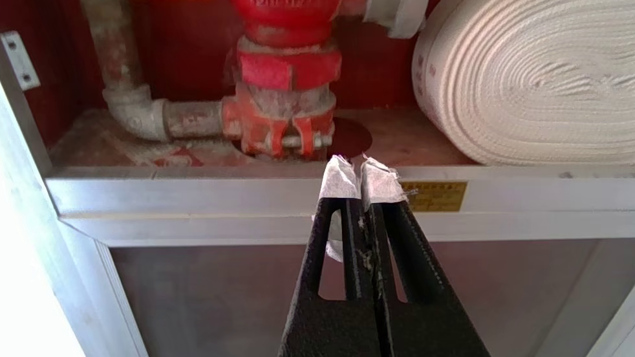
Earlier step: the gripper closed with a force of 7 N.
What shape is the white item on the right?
It is a rounded, slightly flattened coil wound in a spiral.
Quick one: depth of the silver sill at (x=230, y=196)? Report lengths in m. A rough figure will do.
0.36
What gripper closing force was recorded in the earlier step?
7 N
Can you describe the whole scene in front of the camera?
The camera looks into an open cabinet with a red interior and a silver metal frame. Inside are dusty pipework with a red fitting and a large roll of white material on the right. A black two-fingered gripper with pale, worn tips reaches in from the bottom of the view.
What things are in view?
Pipes, a red fitting, a white roll, a metal frame, a small yellowish label, a hinge and a black gripper.
